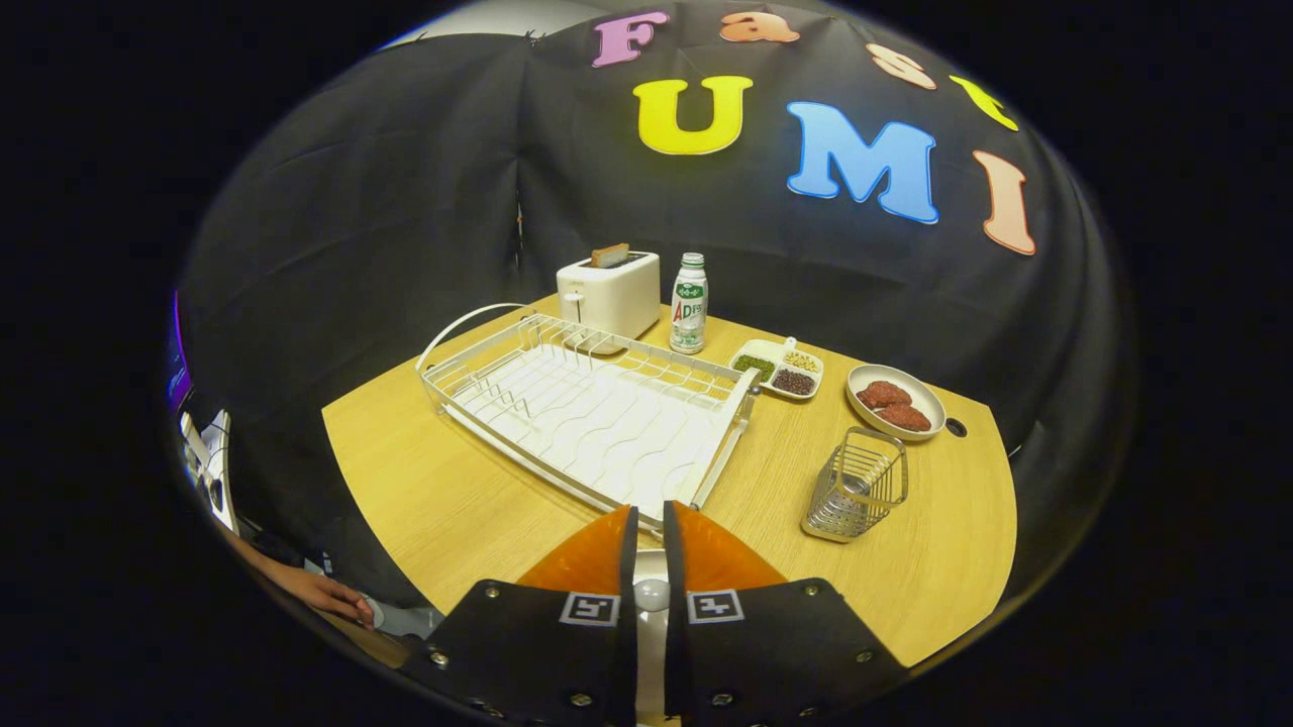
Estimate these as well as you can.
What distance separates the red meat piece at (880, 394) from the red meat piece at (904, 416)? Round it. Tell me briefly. Best guess: 0.07 meters.
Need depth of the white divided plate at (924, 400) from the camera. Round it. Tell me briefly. About 0.46 meters from the camera.
